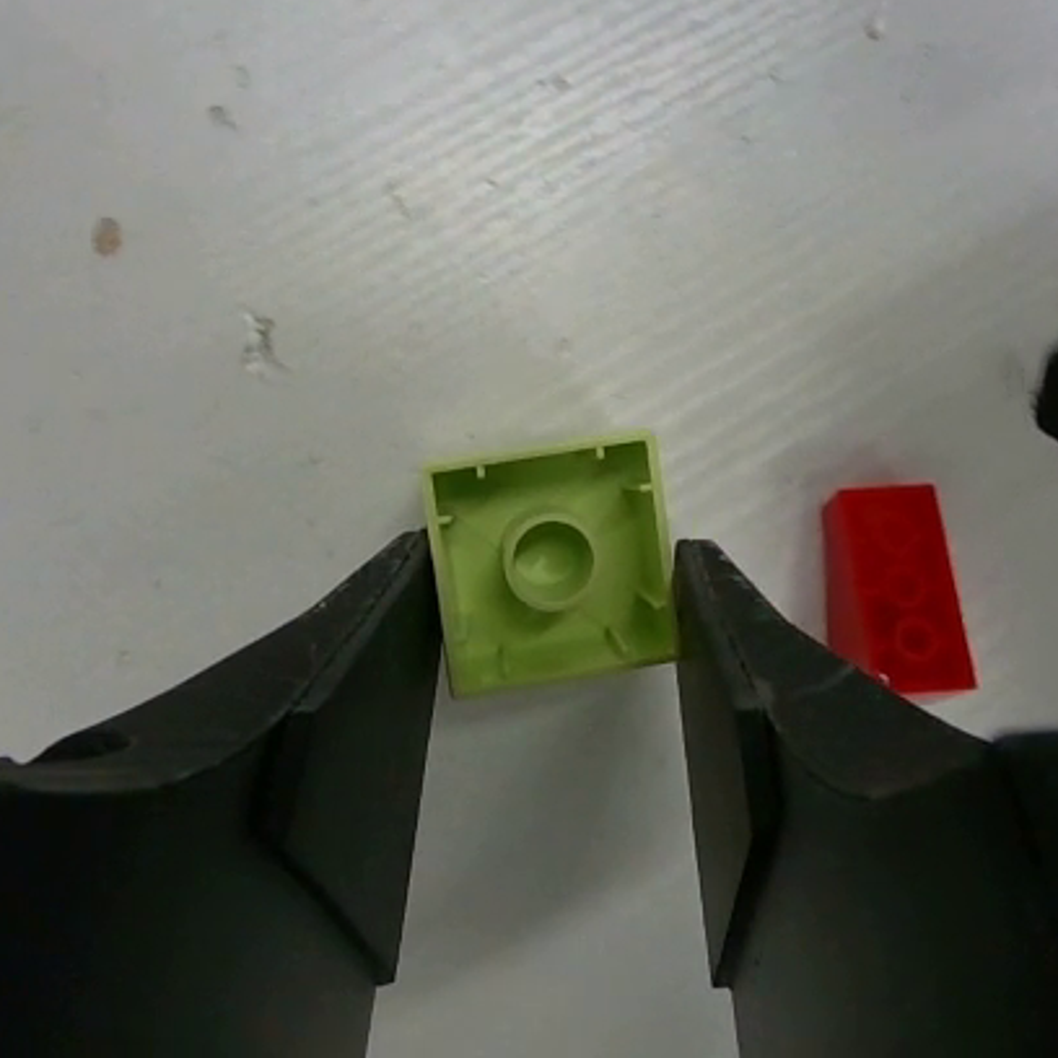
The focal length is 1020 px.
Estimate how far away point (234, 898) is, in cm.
6.1
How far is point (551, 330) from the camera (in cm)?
15.8
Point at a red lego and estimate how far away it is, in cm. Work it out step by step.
Location: (895, 605)
Edge pixels: (828, 605), (952, 580)
Span in pixels = √((952 - 828)² + (605 - 580)²) = 126 px
Real span ≈ 1.9 cm
Depth = focal length · real span / span in pixels = 1020 · 1.9 / 126 = 15.4 cm
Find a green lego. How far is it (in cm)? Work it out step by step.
Location: (548, 538)
Edge pixels: (535, 449), (570, 674)
Span in pixels = √((570 - 535)² + (674 - 449)²) = 228 px
Real span ≈ 3.1 cm
Depth = focal length · real span / span in pixels = 1020 · 3.1 / 228 = 13.9 cm
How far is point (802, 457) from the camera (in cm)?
16.4
